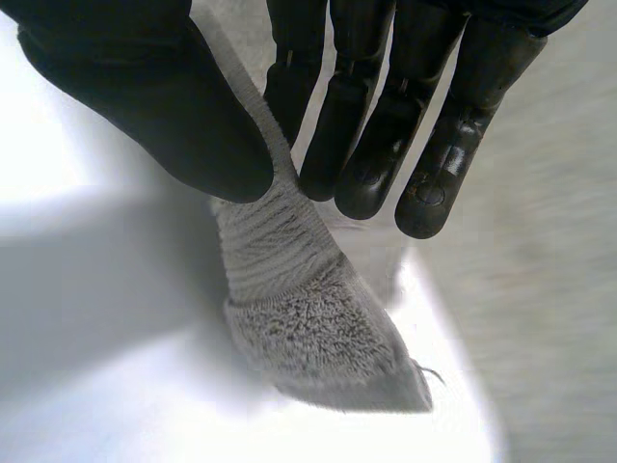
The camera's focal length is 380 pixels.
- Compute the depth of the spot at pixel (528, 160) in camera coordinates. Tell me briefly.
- About 54.0 centimeters from the camera.
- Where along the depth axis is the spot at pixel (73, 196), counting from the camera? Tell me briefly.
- 31.6 centimeters.
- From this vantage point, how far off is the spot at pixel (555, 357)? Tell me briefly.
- I'd say 55.3 centimeters.
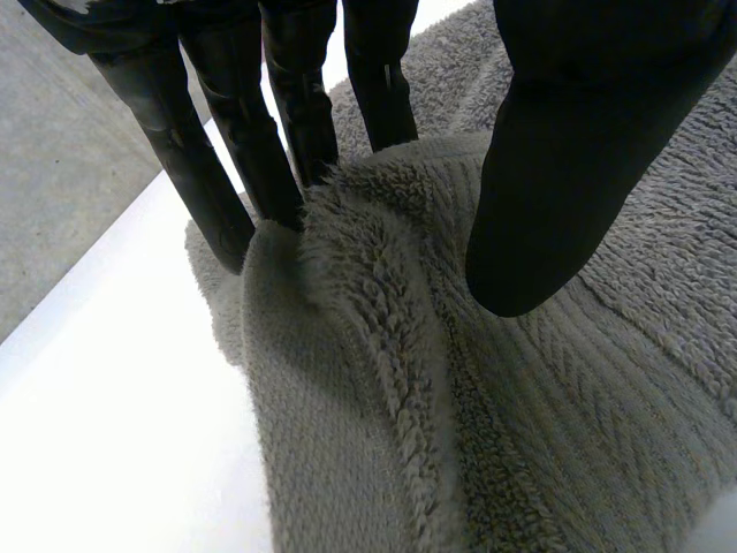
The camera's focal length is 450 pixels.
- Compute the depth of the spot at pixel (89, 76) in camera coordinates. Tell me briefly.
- About 52.3 centimeters from the camera.
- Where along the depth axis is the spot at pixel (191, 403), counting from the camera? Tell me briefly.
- 33.3 centimeters.
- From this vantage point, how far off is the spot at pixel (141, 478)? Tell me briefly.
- I'd say 30.7 centimeters.
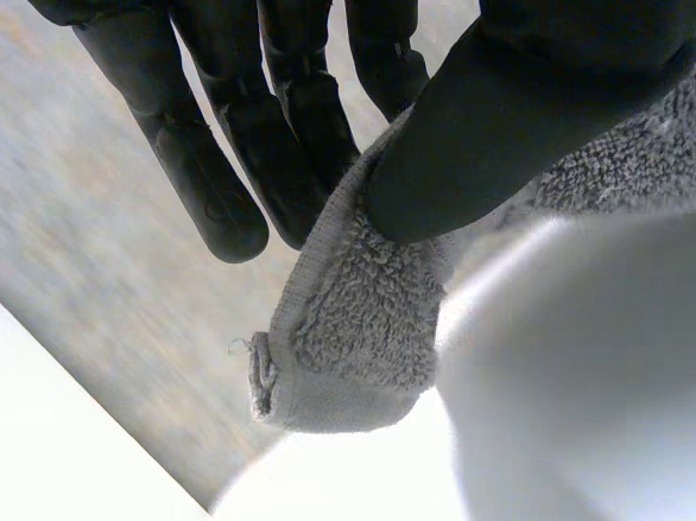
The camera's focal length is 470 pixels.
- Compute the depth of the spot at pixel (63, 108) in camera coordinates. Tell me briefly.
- About 55.3 centimeters from the camera.
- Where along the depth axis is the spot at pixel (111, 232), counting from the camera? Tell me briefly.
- 57.4 centimeters.
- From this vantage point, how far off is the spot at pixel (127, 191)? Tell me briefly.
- I'd say 57.1 centimeters.
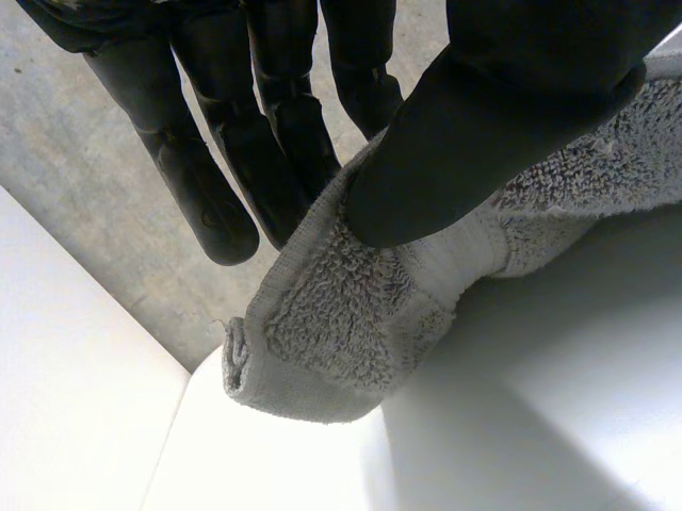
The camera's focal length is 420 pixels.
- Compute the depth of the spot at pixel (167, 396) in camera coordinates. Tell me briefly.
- About 57.0 centimeters from the camera.
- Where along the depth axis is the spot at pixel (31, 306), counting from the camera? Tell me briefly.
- 47.6 centimeters.
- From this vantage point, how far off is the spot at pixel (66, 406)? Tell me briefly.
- I'd say 42.1 centimeters.
